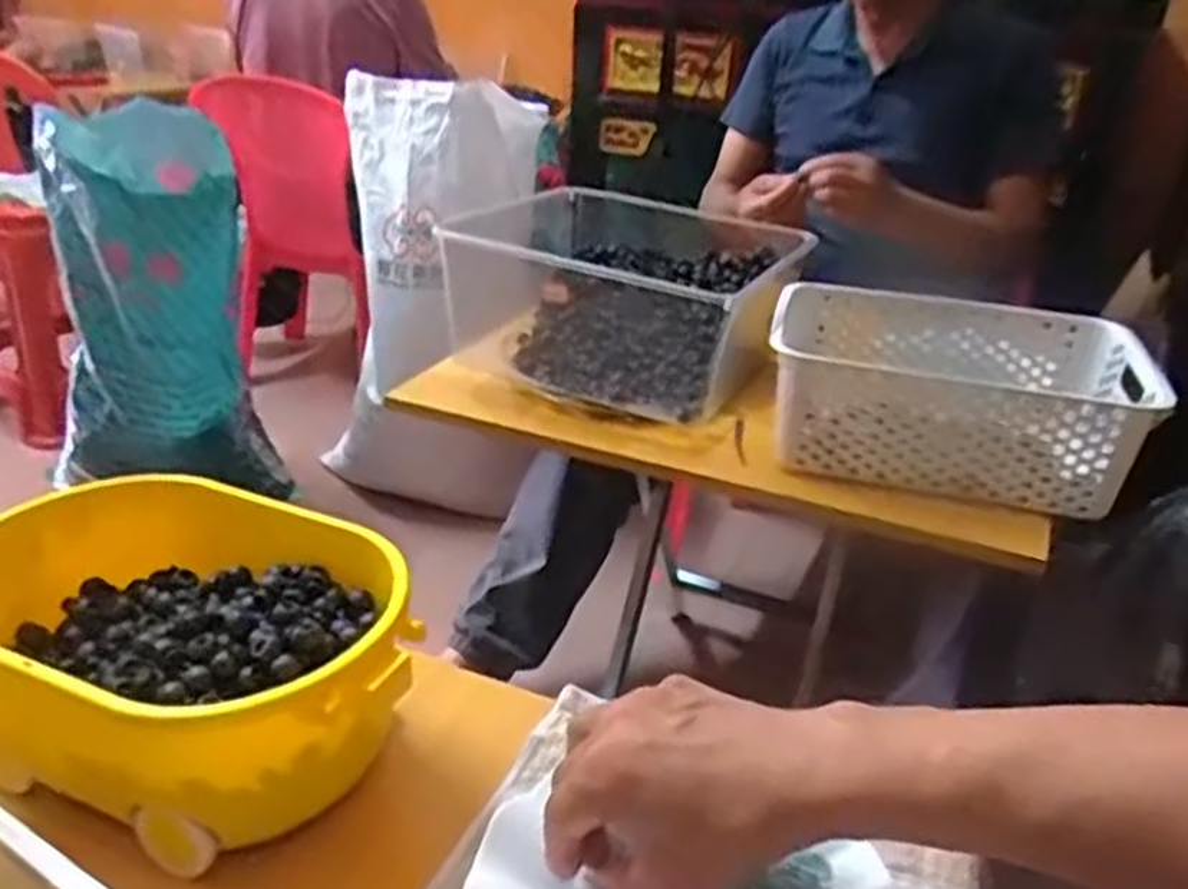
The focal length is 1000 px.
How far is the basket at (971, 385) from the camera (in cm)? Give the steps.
Edges: (769, 344), (1176, 403)
Actual span ≈ 37.0 cm
Span in pixels = √((1176 − 769)² + (403 − 344)²) = 411 px
Distance = focal length × actual span / span in pixels = 1000 × 37.0 / 411 = 90.0 cm
